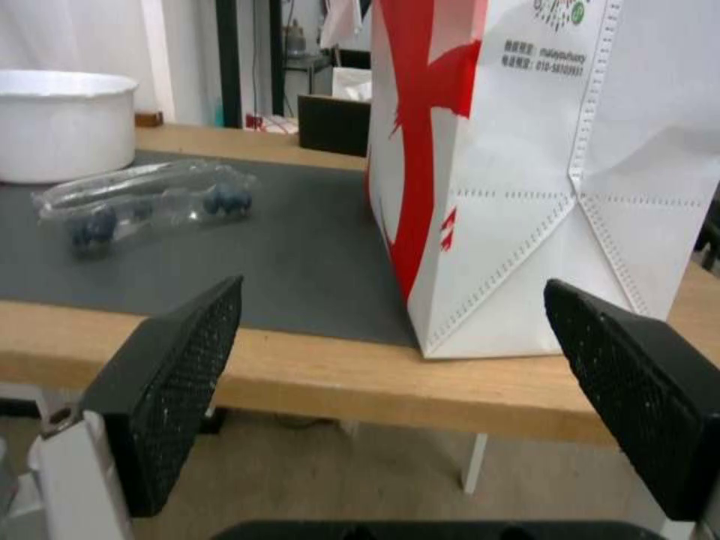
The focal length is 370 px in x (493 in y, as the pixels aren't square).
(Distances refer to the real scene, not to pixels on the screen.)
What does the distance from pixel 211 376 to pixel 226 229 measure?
347 millimetres

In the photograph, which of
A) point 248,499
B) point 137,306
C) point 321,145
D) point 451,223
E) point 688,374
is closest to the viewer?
point 688,374

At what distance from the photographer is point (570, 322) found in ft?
0.35

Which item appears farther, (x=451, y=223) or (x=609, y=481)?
(x=609, y=481)

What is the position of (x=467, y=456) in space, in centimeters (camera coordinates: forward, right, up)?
(109.7, 32.1, -41.5)

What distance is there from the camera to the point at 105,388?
71 mm

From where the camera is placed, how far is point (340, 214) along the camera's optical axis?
47.7cm

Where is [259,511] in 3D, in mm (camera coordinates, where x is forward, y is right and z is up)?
(1009, -282, -498)

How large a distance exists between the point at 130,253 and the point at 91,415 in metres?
0.35

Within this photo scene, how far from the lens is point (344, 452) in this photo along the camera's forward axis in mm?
1173

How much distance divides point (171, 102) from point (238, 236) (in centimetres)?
60.3

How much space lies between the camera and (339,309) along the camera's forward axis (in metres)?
0.31

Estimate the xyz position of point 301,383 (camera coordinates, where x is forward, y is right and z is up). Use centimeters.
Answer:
(24.7, -4.0, -5.6)

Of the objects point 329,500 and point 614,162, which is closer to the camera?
point 614,162

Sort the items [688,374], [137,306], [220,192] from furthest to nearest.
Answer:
[220,192] > [137,306] > [688,374]

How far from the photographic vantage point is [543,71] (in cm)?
21.2

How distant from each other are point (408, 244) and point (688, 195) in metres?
0.19

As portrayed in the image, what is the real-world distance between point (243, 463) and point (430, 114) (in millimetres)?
1100

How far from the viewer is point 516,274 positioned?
9.88 inches

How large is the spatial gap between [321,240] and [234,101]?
72.2 cm

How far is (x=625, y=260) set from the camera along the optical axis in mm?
262

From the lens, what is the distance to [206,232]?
0.41m
